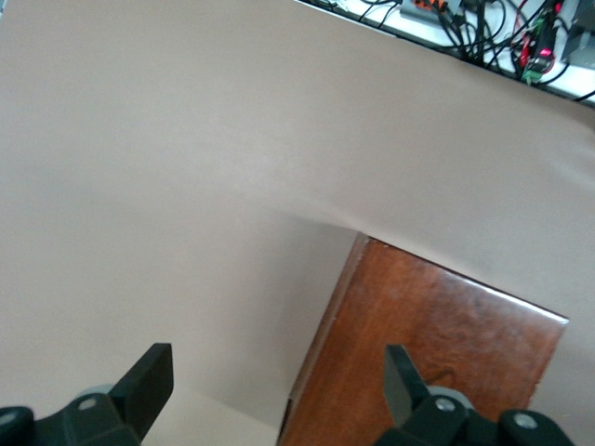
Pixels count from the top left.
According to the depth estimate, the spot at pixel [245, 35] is 67.9 cm from the camera.
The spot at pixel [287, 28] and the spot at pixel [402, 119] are 27.4 cm apart.
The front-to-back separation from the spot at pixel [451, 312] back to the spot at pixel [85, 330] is 27.6 cm.
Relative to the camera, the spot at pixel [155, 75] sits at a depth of 69.7 cm.
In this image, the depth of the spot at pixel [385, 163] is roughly 65.5 cm.
